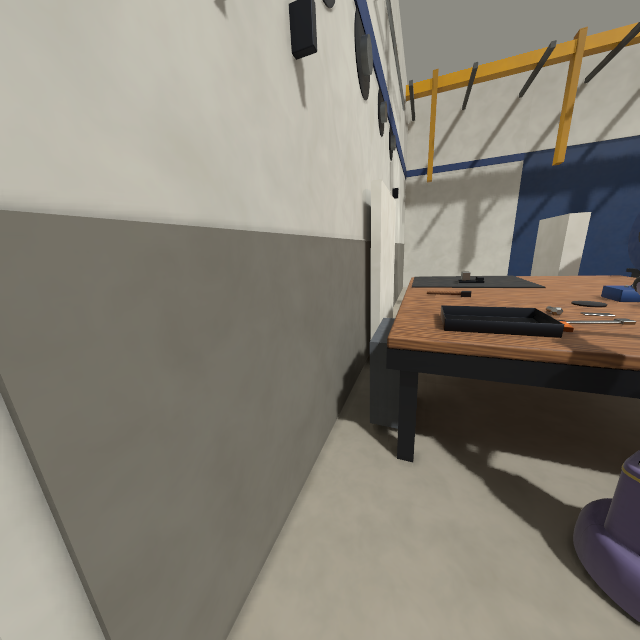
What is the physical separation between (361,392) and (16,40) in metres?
2.474

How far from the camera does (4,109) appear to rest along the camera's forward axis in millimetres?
393

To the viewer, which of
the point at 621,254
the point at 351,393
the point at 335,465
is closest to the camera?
the point at 335,465

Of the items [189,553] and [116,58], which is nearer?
[116,58]

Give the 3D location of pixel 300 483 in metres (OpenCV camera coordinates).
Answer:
(-0.111, 0.928, 1.445)

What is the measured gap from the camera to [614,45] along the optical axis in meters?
4.895

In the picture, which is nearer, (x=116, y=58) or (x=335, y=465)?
(x=116, y=58)

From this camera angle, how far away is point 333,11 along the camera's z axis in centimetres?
161.9

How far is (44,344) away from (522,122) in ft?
31.631

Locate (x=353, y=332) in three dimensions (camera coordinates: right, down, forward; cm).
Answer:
(31.9, 11.9, 242.3)

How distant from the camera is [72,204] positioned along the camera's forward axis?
47.4 cm

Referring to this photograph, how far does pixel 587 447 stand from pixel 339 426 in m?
1.619

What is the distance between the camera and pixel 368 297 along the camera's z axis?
118.92 inches

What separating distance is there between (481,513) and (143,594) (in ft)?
4.743

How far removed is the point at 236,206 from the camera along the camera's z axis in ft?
2.902

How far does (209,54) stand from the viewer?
745 millimetres

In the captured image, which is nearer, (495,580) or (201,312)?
(201,312)

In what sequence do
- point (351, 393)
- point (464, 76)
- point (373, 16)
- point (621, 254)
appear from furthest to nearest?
point (621, 254)
point (464, 76)
point (373, 16)
point (351, 393)

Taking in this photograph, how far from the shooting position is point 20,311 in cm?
39.9

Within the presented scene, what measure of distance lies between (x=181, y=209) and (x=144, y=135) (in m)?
0.165

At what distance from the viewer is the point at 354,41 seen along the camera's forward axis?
207.1 cm

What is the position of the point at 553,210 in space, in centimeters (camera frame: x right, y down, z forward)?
(612.9, -287.4, 668.6)

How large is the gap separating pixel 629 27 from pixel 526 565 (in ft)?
29.051
